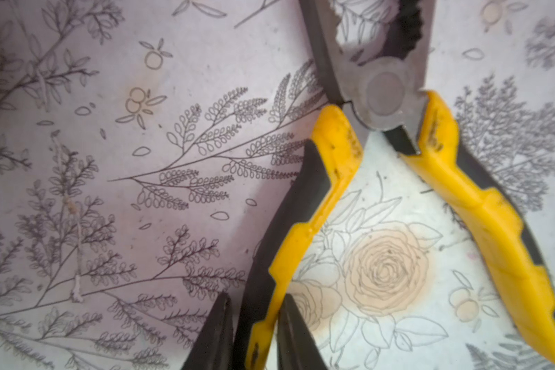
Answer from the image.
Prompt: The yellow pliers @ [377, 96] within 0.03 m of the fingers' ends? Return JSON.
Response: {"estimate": false}

